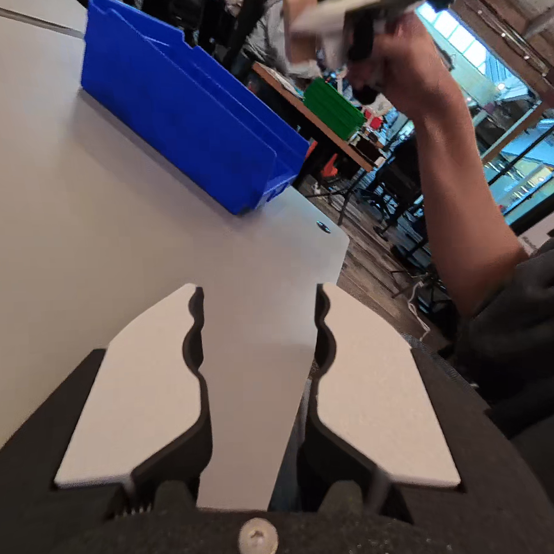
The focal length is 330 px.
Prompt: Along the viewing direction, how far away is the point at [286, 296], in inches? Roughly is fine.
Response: ~16 in

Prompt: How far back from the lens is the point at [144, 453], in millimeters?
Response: ~60 mm

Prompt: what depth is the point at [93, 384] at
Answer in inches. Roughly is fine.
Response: ~3 in

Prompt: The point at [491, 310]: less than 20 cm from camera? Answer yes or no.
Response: No

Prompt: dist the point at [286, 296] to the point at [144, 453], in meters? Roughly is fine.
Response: ~0.34 m

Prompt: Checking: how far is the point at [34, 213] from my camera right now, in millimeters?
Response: ~255 mm

